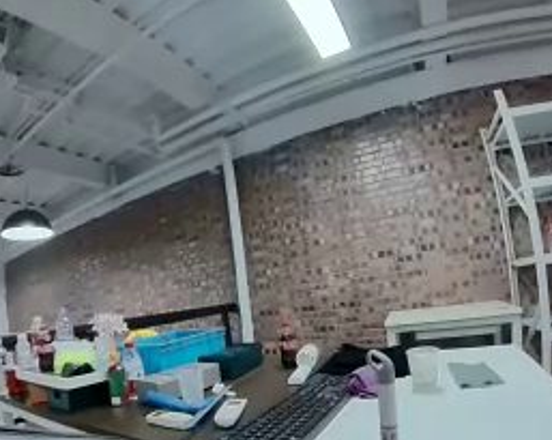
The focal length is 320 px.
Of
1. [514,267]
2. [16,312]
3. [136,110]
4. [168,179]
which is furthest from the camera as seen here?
[16,312]

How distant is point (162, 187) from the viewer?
3.43m

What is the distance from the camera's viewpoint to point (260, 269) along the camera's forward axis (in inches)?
111.31

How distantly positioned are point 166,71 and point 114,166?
75.73 inches

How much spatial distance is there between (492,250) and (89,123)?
134.78 inches

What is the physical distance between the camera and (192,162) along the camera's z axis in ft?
10.79

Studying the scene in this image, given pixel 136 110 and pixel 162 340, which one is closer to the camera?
pixel 162 340

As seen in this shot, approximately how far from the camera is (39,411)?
676 mm

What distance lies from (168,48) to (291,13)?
92.9 cm

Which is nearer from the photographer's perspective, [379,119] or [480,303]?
[480,303]

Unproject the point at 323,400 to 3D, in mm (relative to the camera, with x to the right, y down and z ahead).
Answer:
(110, 371, 612)

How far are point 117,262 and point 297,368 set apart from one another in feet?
10.46

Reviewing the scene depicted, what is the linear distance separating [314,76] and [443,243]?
155.9 centimetres

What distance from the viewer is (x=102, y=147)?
336.3 cm

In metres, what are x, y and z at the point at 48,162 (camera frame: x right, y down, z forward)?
(-2.353, -0.722, 2.979)

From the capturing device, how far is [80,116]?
2.56m

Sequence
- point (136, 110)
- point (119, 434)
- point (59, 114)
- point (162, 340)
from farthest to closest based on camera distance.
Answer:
point (136, 110) → point (59, 114) → point (162, 340) → point (119, 434)

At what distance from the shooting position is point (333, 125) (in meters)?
2.82

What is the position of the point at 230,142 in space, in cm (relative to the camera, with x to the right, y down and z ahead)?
(-42.1, -75.2, 315.7)

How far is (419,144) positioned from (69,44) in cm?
265.9

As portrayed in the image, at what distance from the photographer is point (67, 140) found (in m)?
3.05

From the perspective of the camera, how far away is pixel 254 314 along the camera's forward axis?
2765mm
